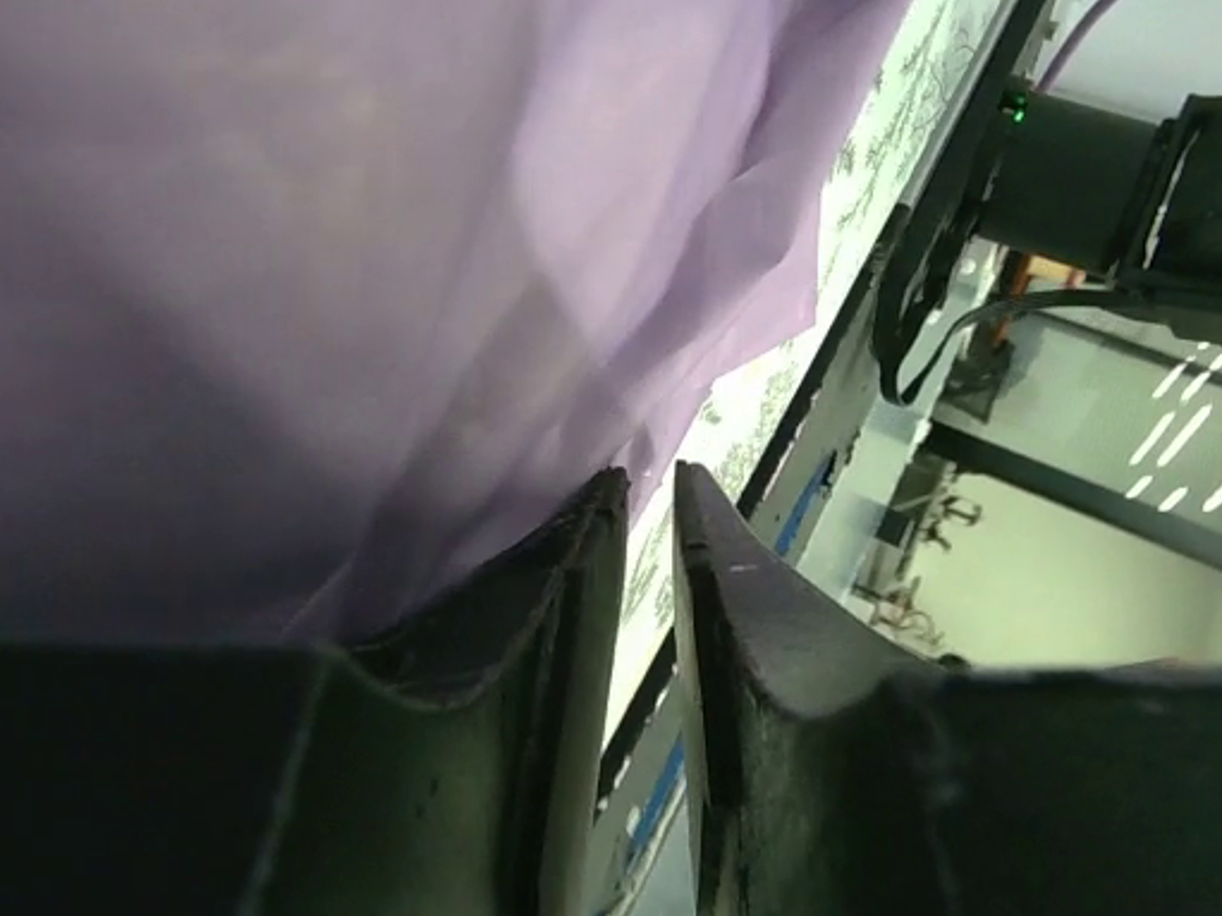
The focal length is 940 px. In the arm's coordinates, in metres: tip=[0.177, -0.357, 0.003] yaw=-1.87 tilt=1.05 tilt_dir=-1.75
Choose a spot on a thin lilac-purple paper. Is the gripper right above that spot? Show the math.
Thin lilac-purple paper: pixel (352, 149)
Spot straight below the gripper: (609, 476)
Gap right in the image ≈ -0.036 m
Gap up in the image ≈ 0.079 m
Image right, in the arm's axes = (cos(yaw), sin(yaw)) = (cos(-1.87), sin(-1.87)) = (-0.295, -0.956)
Image up, in the arm's axes = (-sin(yaw), cos(yaw)) = (0.956, -0.295)
Move = gap right * image right + gap up * image up = -0.036 * (-0.295, -0.956) + 0.079 * (0.956, -0.295) = (0.086, 0.011) m
Target = tip + move = (0.177, -0.357) + (0.086, 0.011) = (0.263, -0.346) m
Length of the move = sqrt(0.086^2 + 0.011^2) = 0.087 m
Lined up (within 0.02 m)? 0.087 >= 0.02, so no
